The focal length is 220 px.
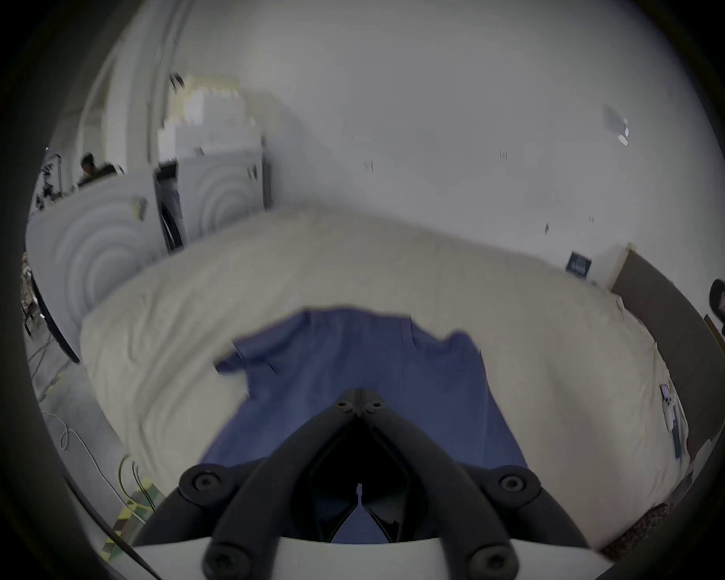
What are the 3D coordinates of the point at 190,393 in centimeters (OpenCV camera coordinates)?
(-26.2, 15.7, 24.8)

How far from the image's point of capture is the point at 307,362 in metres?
0.330

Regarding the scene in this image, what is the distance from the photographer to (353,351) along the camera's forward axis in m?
0.362

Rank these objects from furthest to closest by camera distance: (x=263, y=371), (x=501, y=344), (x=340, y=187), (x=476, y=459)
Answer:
(x=340, y=187) > (x=501, y=344) > (x=263, y=371) > (x=476, y=459)

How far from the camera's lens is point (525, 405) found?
282 mm

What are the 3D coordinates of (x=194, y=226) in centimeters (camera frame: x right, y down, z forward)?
(-72.4, -27.9, 76.1)

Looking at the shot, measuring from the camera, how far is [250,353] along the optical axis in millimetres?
314

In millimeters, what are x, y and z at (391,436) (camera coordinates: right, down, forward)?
(10, 53, 68)

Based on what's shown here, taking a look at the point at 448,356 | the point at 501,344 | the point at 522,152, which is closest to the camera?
the point at 448,356

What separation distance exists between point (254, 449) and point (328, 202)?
1213 millimetres

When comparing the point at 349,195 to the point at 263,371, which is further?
the point at 349,195

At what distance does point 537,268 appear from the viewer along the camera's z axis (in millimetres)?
813

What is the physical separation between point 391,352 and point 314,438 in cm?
31.3

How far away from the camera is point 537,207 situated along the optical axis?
2.774 feet

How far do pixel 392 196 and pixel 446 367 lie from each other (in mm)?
955

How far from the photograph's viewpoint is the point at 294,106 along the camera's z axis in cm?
94.7

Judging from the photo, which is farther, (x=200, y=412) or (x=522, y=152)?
(x=522, y=152)

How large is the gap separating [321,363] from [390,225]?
792 millimetres

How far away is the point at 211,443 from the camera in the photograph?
19.9 cm

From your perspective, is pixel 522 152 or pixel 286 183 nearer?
pixel 522 152

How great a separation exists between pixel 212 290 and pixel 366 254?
44.6 centimetres

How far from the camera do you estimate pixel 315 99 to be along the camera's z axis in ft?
2.969

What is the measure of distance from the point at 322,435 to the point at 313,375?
0.857 ft
